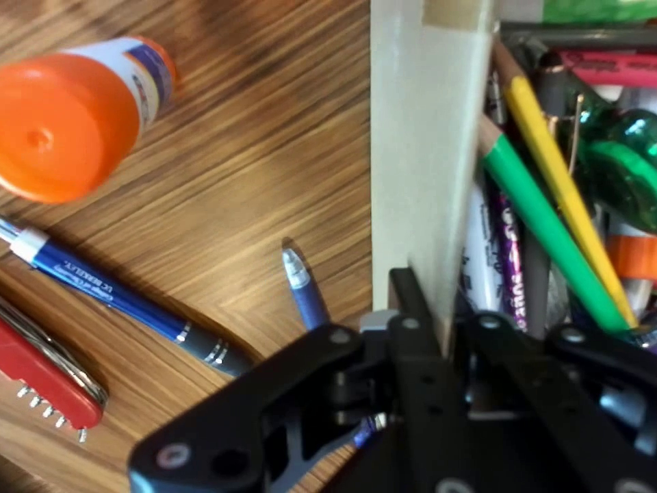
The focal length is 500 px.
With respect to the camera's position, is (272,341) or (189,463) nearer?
(189,463)

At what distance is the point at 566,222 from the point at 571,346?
2.46 inches

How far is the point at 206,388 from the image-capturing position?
0.843 feet

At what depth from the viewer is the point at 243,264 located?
228 mm

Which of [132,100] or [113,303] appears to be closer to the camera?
[132,100]

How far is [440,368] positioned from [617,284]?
0.329 ft

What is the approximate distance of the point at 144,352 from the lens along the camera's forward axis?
0.242 metres

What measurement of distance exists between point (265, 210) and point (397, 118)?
76 mm

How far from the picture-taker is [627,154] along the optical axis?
15.2 cm

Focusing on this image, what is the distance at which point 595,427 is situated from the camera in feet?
0.269

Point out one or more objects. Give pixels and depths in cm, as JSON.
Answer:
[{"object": "pen", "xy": [304, 291], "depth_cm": 23.4}]

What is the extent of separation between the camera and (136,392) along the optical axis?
0.823 feet

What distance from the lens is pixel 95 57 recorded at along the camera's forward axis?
117mm

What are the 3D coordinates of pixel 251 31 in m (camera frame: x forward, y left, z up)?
(0.187, 0.028, 0.080)

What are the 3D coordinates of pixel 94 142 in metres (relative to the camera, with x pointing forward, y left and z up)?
(0.100, 0.047, 0.021)

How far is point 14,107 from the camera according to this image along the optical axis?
94mm

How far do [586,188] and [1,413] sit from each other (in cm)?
27.6

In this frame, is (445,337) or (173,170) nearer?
(445,337)
